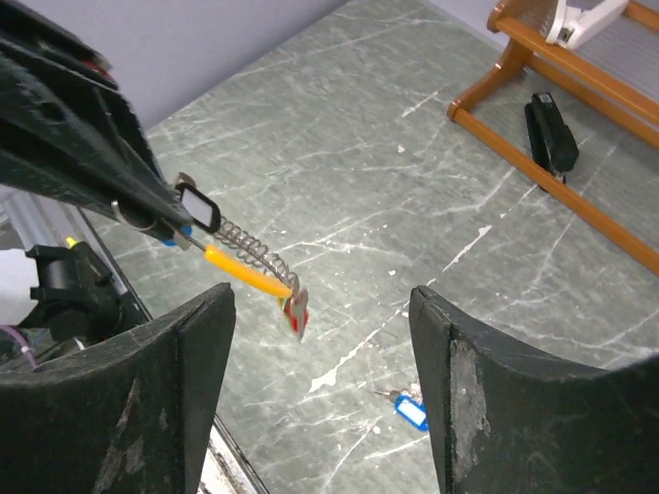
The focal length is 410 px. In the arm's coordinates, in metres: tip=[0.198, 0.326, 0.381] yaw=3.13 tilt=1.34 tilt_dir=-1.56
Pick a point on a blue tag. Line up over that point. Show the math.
Blue tag: pixel (413, 412)
Where the gripper would land: (363, 393)
Error right in the image ≈ 0.057 m
Error up in the image ≈ -0.021 m
Image right, in the arm's axes = (cos(yaw), sin(yaw)) = (cos(3.13), sin(3.13)) = (-1.000, 0.012)
Image up, in the arm's axes = (-sin(yaw), cos(yaw)) = (-0.012, -1.000)
Move = error right · image right + error up · image up = 0.057 · (-1.000, 0.012) + (-0.021) · (-0.012, -1.000) = (-0.057, 0.022) m
Target = tip + move = (0.198, 0.326) + (-0.057, 0.022) = (0.141, 0.348) m
Length of the move = √((-0.057)² + 0.022²) = 0.061 m
Already lined up (within 0.02 m)? 0.061 ≥ 0.02, so no
